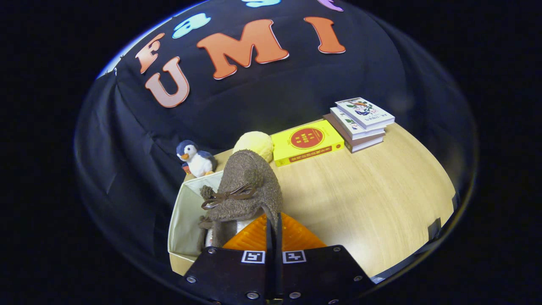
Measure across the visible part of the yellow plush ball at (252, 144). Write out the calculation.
True size ≈ 14.2 cm
Endpoints: (237, 141), (273, 149)
Size in pixels = √((273 − 237)² + (149 − 141)²) = 37 px
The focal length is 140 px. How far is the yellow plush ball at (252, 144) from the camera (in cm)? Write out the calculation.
Depth = focal length × true size / size in pixels = 140 × 14.2 / 37 = 53.7 cm
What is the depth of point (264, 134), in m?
0.535
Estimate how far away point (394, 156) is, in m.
0.378
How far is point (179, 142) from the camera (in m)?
0.825
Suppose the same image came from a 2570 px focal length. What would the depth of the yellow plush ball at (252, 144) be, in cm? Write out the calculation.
Depth = focal length × true size / size in pixels = 2570 × 14.2 / 37 = 986.3 cm
